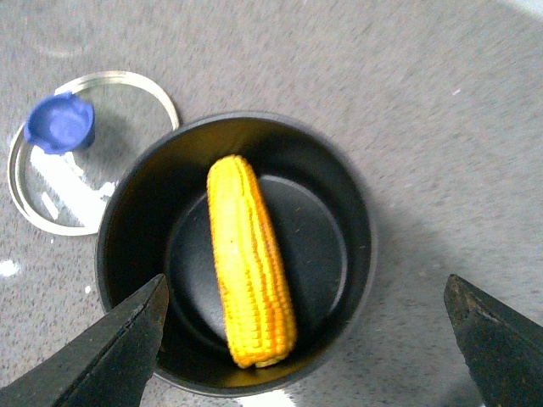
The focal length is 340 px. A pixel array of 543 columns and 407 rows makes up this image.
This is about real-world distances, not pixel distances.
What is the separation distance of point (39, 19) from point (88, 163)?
22.1 cm

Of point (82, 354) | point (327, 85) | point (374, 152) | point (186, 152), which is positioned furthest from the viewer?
point (327, 85)

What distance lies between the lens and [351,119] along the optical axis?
0.308 metres

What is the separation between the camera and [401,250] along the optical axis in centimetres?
26.7

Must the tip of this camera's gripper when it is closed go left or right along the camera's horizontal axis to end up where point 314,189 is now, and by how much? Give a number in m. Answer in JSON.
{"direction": "right", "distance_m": 0.026}

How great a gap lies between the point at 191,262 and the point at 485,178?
253 mm

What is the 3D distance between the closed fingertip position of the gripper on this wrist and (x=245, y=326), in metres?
0.125

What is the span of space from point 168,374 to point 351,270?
0.139 meters

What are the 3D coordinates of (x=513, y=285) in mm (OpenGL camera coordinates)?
(182, -58, -251)

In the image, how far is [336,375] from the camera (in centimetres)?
24.5

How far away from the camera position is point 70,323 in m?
0.274

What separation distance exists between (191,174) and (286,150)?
0.077m

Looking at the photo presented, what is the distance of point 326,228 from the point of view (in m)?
0.270

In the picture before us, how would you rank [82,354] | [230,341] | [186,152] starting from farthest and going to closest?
[186,152] > [230,341] > [82,354]

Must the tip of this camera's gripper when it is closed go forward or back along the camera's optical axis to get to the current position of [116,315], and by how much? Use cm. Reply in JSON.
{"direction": "back", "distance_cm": 2.1}

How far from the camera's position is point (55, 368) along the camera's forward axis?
64mm

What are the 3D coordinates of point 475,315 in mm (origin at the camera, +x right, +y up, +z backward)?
(52, -28, -86)

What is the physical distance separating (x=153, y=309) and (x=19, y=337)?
0.880 ft

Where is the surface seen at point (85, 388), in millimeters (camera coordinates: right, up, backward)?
(-35, -34, -63)

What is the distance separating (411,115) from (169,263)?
247mm

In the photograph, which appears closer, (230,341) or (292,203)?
(230,341)

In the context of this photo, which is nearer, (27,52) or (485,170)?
(485,170)

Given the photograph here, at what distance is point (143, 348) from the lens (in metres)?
0.085

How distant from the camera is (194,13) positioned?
1.215ft

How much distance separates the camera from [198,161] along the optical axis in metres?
0.253

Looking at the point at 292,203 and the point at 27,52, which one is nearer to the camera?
the point at 292,203

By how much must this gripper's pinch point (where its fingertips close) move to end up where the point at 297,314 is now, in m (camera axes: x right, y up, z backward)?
(0.011, -0.057, -0.151)
